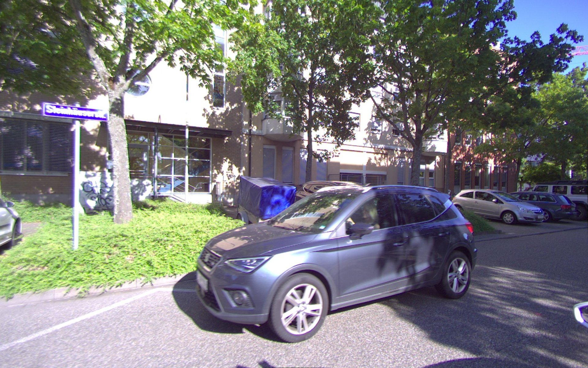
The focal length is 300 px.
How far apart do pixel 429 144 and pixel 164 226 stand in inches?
971

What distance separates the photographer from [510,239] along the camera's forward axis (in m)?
8.94

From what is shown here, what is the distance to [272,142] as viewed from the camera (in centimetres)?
1961

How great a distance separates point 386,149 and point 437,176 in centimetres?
697

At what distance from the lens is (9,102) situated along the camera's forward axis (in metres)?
13.2

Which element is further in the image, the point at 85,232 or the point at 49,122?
the point at 49,122

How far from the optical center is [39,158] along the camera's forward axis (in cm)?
1361

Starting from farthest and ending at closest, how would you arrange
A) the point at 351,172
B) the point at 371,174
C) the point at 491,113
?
the point at 371,174, the point at 351,172, the point at 491,113

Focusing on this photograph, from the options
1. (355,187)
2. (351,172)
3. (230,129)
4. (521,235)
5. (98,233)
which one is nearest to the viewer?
(355,187)

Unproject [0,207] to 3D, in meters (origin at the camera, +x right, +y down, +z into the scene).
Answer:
(-5.98, 0.41, 6.11)

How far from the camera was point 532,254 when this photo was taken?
7.03 meters

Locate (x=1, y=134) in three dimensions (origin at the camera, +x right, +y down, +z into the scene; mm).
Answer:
(-12855, -2170, 13166)

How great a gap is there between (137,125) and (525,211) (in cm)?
1836

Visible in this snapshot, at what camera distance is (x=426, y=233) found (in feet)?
12.6

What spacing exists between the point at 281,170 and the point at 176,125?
7.26 metres

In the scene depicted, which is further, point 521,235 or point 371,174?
point 371,174

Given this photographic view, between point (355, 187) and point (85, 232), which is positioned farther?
point (85, 232)

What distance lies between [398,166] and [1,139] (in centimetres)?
2494

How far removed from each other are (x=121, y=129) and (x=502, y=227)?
13.0 metres

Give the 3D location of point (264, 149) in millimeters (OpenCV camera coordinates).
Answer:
(-2032, -2253, 19479)

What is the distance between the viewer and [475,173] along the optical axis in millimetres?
32066

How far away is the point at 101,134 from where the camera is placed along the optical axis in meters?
14.9

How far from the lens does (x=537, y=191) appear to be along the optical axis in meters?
15.2
